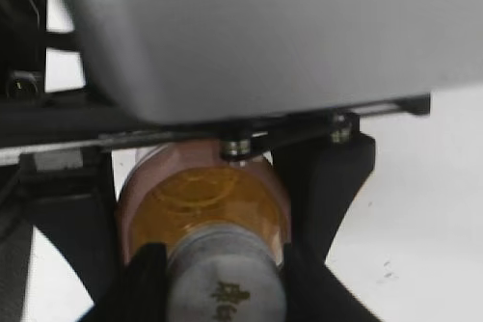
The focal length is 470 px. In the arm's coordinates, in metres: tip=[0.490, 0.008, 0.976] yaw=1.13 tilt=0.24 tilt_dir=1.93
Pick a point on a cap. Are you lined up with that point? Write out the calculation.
Cap: at (227, 302)
Going straight down, the gripper lands at: (227, 282)
Offset right in the picture ≈ -0.004 m
Offset up in the picture ≈ 0.003 m
Picture right, in the arm's axes = (cos(yaw), sin(yaw)) = (cos(1.13), sin(1.13)) = (0.427, 0.904)
Picture up, in the arm's axes = (-sin(yaw), cos(yaw)) = (-0.904, 0.427)
Move = offset right × picture right + offset up × picture up = -0.004 × (0.427, 0.904) + 0.003 × (-0.904, 0.427) = (-0.004, -0.002) m
New position = tip + move = (0.490, 0.008) + (-0.004, -0.002) = (0.486, 0.006) m
Distance to move = √((-0.004)² + (-0.002)²) = 0.004 m
Lined up (within 0.02 m)? 0.004 < 0.02, so yes
